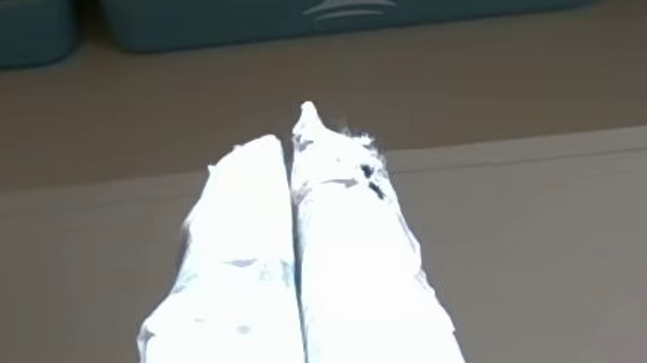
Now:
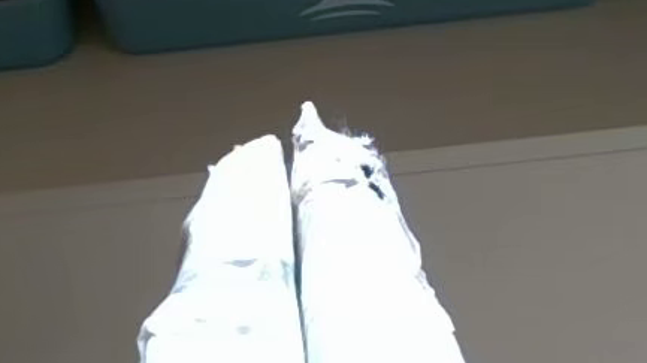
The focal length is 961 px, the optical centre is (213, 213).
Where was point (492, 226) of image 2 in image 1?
[495, 225]
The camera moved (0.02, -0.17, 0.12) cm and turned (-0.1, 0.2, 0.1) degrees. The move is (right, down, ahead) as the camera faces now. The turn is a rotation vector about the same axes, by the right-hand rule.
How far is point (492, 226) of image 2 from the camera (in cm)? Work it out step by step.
In image 1: (495, 225)
Lens distortion: small
Without the rotation = (495, 225) rotated by (0.1, -0.2, -0.1) degrees = (491, 223)
Parallax in y = 223 − 226 = -3 px, too small to triangulate
Estimated depth ≈ 45.5 cm
